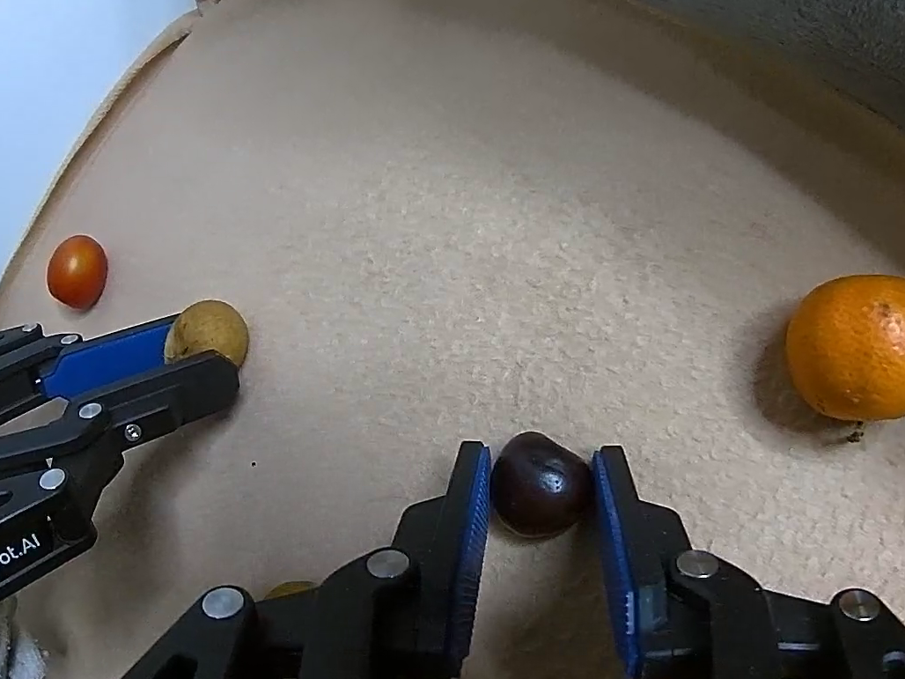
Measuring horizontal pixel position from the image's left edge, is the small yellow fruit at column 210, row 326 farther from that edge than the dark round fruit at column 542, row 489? No.
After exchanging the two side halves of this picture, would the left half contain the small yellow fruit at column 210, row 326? No.
